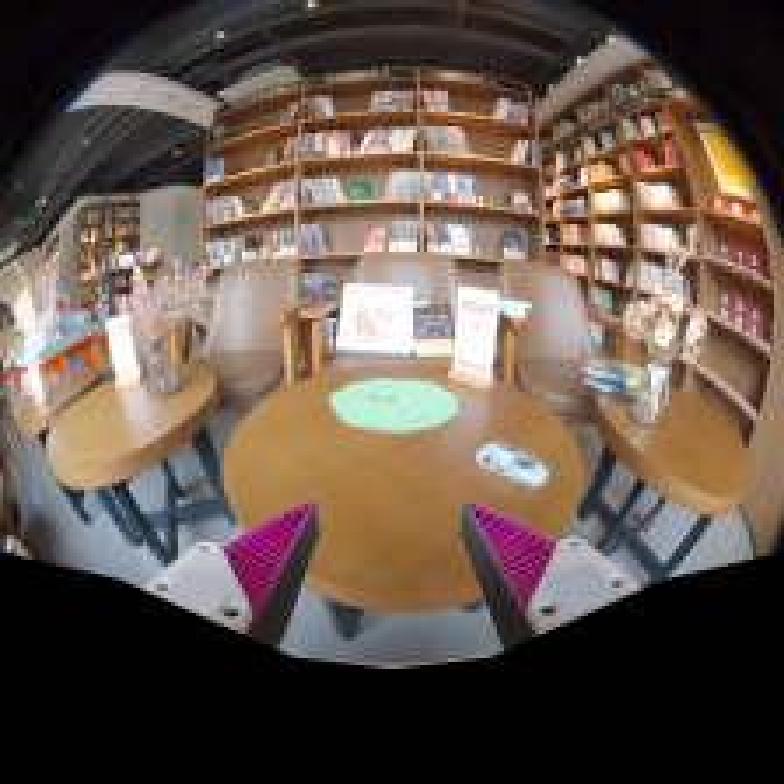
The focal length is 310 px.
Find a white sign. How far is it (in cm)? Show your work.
Position in the image: (376, 323)
Edge pixels: (341, 320), (411, 320)
Size in pixels = 411 - 341 = 70 px
Physical size ≈ 28.6 cm
Depth = focal length × physical size / size in pixels = 310 × 28.6 / 70 = 126.7 cm
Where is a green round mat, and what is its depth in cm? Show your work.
Position in the image: (393, 407)
Edge pixels: (330, 406), (456, 406)
Size in pixels = 456 - 330 = 126 px
Physical size ≈ 24.8 cm
Depth = focal length × physical size / size in pixels = 310 × 24.8 / 126 = 61.0 cm
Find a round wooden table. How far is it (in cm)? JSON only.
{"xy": [351, 491], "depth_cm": 38.2}
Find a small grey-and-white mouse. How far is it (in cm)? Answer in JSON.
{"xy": [512, 463], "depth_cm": 40.7}
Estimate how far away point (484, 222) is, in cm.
204.4
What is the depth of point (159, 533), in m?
0.74
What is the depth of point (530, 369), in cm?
107.1
